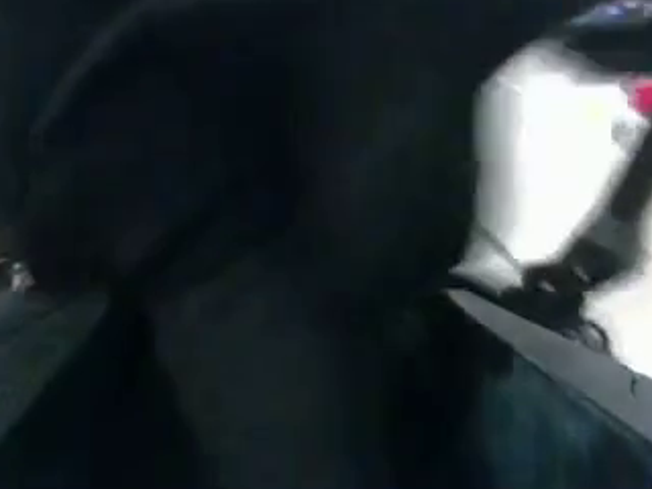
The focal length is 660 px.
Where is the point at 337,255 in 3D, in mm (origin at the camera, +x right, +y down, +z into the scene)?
(1, 1, 88)

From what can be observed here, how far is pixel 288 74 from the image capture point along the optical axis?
0.082 metres

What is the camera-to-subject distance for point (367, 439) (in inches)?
3.60

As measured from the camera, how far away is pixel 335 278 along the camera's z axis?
3.48 inches

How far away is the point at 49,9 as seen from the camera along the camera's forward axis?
79 millimetres

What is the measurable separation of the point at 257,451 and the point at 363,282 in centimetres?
2.7

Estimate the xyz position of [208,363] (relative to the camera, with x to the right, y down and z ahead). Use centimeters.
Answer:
(-1.6, 1.6, 9.0)

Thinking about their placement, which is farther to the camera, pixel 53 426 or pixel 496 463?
pixel 496 463

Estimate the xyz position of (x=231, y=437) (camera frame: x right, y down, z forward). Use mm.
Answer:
(-13, 26, 91)

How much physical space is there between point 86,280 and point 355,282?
0.124 feet

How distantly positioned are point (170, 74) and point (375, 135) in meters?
0.027

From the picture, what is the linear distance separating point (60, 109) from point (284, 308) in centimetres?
4.0

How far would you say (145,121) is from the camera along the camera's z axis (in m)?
0.083

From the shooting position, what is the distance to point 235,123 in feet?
0.275

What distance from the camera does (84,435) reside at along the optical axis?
0.272ft

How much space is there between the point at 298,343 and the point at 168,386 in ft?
0.064

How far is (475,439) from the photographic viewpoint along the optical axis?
92mm

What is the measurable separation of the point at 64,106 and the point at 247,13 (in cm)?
2.7

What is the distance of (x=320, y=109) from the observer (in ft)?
0.272
